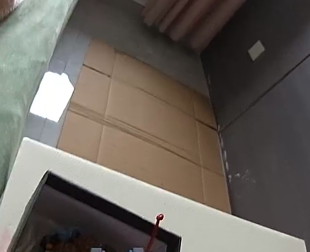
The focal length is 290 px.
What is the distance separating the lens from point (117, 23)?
145.8 centimetres

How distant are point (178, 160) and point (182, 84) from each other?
500 millimetres

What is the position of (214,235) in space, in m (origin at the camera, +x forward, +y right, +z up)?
(0.293, 0.068, -0.116)

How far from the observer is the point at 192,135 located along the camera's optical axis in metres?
1.197

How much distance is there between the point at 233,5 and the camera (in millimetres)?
1464

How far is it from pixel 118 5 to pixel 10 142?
151.7cm

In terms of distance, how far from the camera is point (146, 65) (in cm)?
133.8

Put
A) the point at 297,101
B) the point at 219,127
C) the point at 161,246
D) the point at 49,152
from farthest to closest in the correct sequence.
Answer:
the point at 219,127
the point at 297,101
the point at 49,152
the point at 161,246

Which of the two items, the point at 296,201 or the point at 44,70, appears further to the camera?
the point at 296,201

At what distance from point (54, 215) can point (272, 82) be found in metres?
1.148

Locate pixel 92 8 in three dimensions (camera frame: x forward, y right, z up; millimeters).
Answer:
(1430, -311, 647)

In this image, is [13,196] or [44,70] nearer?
[13,196]

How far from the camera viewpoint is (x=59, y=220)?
0.171 metres

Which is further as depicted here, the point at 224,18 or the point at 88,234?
the point at 224,18

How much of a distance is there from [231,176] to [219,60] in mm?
728

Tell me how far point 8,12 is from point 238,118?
1086mm

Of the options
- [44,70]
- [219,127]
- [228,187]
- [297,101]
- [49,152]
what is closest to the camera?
[49,152]

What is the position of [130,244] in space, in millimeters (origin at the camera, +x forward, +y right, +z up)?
(186, -16, -82)

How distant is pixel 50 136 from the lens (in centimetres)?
79.4

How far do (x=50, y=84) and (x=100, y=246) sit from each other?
0.843m

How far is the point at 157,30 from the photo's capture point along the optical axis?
1.658 metres

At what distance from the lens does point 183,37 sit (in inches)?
64.70

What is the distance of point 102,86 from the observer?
1.067 meters
